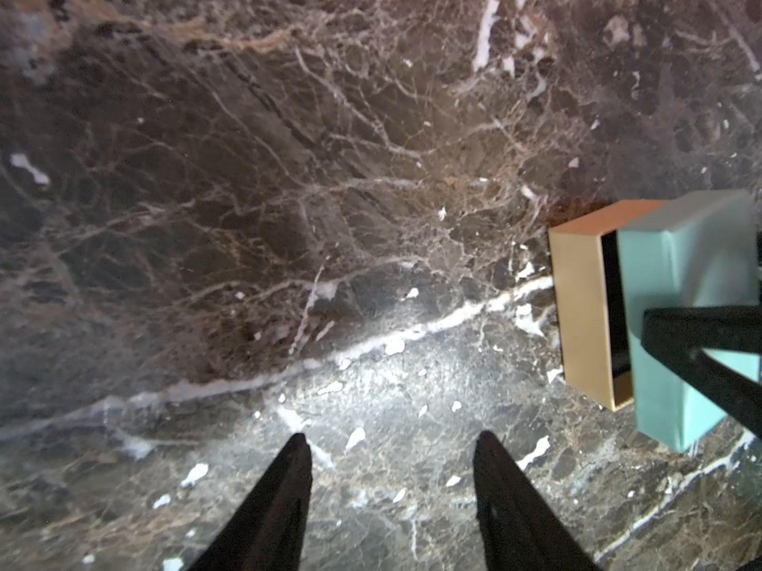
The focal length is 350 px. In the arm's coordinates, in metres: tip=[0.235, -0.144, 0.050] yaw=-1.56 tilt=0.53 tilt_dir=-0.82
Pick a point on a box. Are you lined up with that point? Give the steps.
Box: at (584, 240)
Spot straight below the gripper: (349, 387)
Error right in the picture ≈ 0.094 m
Error up in the picture ≈ 0.051 m
Picture right, in the arm's axes = (cos(yaw), sin(yaw)) = (cos(-1.56), sin(-1.56)) = (0.011, -1.000)
Picture up, in the arm's axes = (-sin(yaw), cos(yaw)) = (1.000, 0.011)
Move = error right * picture right + error up * picture up = 0.094 * (0.011, -1.000) + 0.051 * (1.000, 0.011) = (0.052, -0.093) m
New position = tip + move = (0.235, -0.144) + (0.052, -0.093) = (0.287, -0.237) m
Distance to move = sqrt(0.052^2 + (-0.093)^2) = 0.107 m
Lined up (within 0.02 m)? 0.107 >= 0.02, so no
